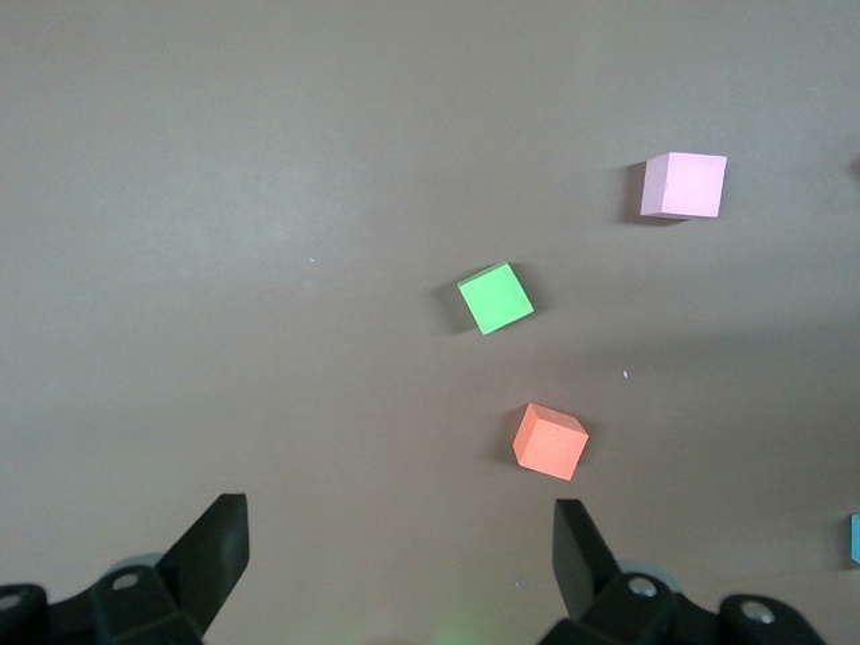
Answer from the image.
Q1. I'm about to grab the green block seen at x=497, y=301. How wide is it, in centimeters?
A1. Roughly 6.0 centimeters.

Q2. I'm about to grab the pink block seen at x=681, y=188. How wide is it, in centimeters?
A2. Roughly 7.9 centimeters.

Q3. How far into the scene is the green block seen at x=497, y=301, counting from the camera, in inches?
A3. About 22.1 inches.

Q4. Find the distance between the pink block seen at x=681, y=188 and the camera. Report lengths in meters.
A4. Estimated at 0.538 meters.

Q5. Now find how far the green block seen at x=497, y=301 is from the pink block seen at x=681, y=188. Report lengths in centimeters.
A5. They're about 22.3 centimeters apart.

